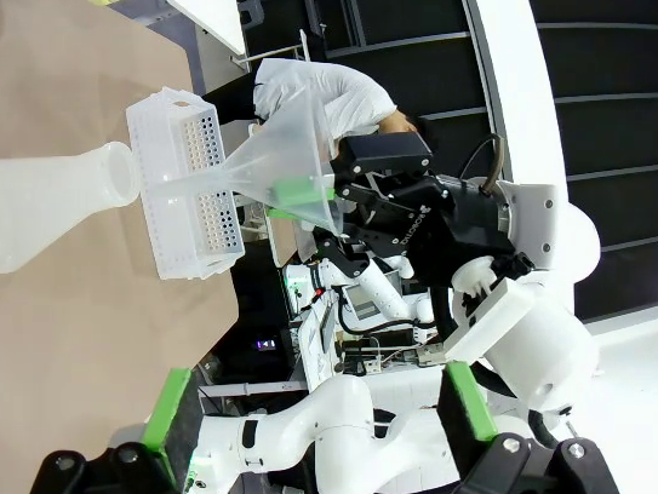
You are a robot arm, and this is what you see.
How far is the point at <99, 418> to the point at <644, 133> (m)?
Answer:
5.25
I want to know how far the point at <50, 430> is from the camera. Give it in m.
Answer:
0.34
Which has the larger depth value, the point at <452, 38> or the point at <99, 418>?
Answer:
point at <452, 38>
